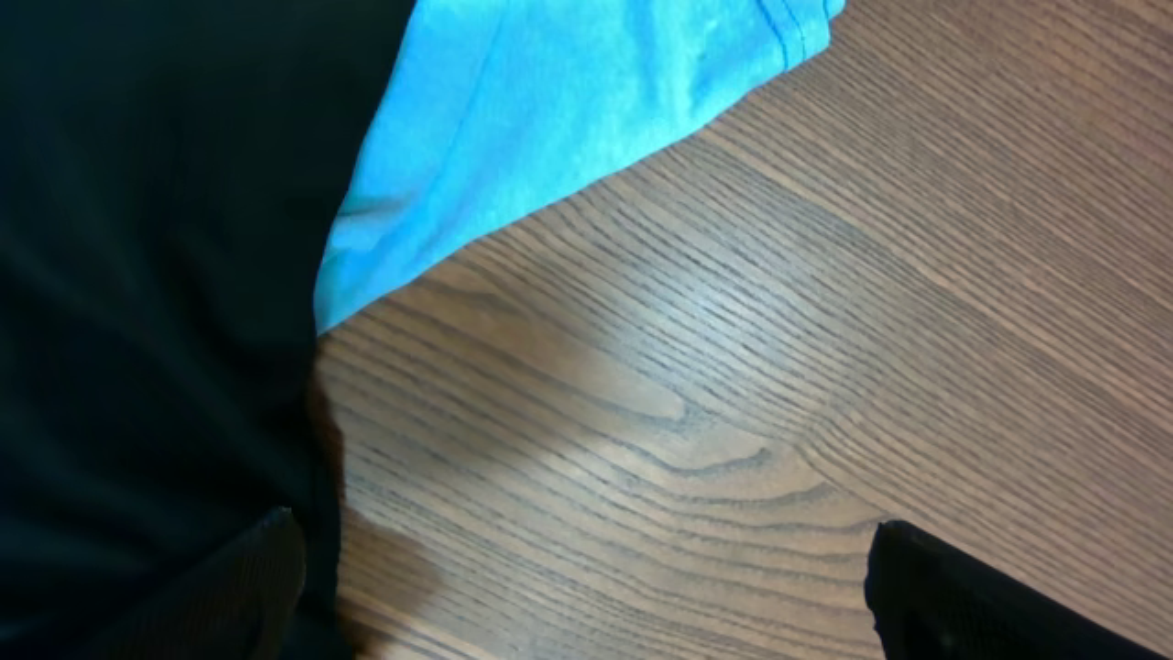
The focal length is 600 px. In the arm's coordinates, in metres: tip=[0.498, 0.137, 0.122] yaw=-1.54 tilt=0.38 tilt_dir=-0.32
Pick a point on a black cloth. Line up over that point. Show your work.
Black cloth: at (189, 107)
Where the gripper would land: (541, 388)
Offset right in the picture ≈ -0.110 m
Offset up in the picture ≈ 0.092 m
Picture right, in the arm's axes = (cos(yaw), sin(yaw)) = (cos(-1.54), sin(-1.54)) = (0.031, -1.000)
Picture up, in the arm's axes = (-sin(yaw), cos(yaw)) = (1.000, 0.031)
Move = offset right · picture right + offset up · picture up = -0.110 · (0.031, -1.000) + 0.092 · (1.000, 0.031) = (0.089, 0.113) m
New position = tip + move = (0.498, 0.137) + (0.089, 0.113) = (0.587, 0.250) m
Length of the move = √(0.089² + 0.113²) = 0.144 m
Lined up before the move (within 0.02 m)? 0.144 ≥ 0.02, so no
